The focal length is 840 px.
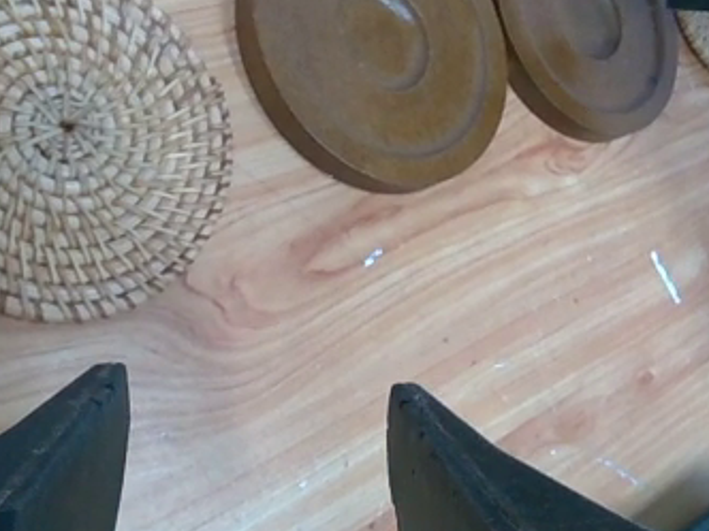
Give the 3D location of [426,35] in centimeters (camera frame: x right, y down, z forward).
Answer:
(2.5, -8.3, 31.0)

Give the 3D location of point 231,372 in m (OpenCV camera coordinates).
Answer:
(-0.038, 0.033, 0.252)

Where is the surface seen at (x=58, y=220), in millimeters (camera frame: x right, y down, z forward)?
(-82, -12, 223)

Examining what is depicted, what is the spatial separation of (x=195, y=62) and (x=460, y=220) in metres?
0.115

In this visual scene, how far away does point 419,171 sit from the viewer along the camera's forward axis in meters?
0.292

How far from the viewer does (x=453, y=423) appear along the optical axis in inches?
4.65

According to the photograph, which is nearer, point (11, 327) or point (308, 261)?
point (11, 327)

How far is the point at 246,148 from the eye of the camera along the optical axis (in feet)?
0.879

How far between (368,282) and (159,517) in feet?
0.344

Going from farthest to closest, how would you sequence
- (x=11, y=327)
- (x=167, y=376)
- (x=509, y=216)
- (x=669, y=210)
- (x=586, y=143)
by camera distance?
(x=669, y=210)
(x=586, y=143)
(x=509, y=216)
(x=167, y=376)
(x=11, y=327)

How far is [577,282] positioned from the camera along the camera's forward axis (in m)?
0.346

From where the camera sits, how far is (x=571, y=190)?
1.159ft

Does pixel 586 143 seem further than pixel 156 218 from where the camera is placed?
Yes

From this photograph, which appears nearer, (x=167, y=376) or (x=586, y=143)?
(x=167, y=376)

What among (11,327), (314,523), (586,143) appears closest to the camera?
(11,327)

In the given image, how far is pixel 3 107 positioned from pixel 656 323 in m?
0.278

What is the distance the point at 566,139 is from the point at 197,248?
0.588ft

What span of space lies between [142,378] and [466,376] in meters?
0.123

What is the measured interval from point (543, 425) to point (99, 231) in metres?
0.184

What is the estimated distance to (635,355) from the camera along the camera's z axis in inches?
14.13

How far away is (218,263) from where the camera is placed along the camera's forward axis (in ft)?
0.839

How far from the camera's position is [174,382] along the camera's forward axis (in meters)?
0.240

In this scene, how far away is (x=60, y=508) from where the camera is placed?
0.096 m
